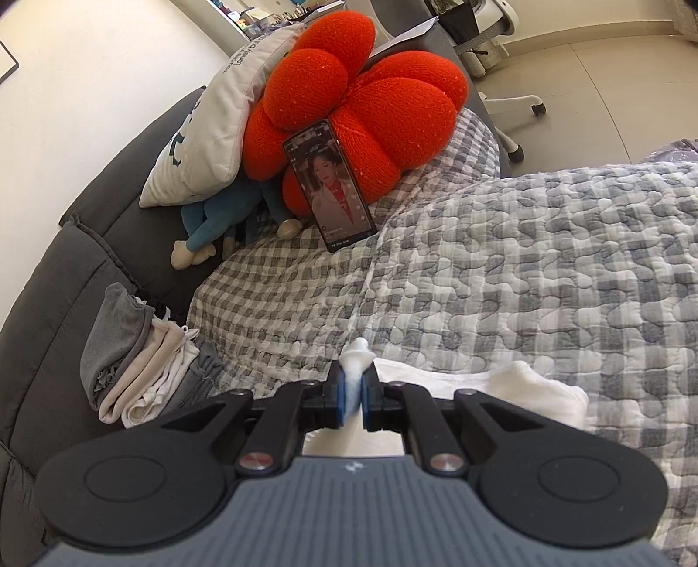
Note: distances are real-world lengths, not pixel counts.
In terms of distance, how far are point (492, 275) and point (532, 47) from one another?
198.8 cm

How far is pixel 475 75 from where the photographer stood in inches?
56.12

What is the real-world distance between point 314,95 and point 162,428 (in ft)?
1.412

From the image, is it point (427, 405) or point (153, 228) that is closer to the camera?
point (427, 405)

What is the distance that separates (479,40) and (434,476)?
101.4cm

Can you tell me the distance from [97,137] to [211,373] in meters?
0.893

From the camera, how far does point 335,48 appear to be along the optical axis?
1.202ft

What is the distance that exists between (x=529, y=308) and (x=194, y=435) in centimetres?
22.3

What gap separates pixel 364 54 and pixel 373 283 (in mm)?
367

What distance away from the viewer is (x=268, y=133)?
0.426 meters

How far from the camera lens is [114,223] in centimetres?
61.6

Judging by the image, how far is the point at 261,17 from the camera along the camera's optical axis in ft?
3.182

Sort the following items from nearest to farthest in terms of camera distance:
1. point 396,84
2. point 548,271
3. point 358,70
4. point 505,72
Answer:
point 548,271 < point 396,84 < point 358,70 < point 505,72

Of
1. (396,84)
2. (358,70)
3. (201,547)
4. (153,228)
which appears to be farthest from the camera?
(153,228)

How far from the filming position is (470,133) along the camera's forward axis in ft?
1.651

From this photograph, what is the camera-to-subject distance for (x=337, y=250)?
41.7cm

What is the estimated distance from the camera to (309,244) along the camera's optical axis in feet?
1.605

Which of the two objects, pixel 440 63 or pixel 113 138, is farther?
pixel 113 138

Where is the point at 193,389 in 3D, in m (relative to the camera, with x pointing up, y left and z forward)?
(-0.146, 0.231, 0.420)

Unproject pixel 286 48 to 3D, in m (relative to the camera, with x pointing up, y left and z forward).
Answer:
(0.449, 0.121, 0.473)

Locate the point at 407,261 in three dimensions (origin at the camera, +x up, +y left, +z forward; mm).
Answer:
(28, -55, 316)

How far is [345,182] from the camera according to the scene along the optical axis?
1.254 feet

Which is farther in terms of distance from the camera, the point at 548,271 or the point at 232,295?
the point at 232,295
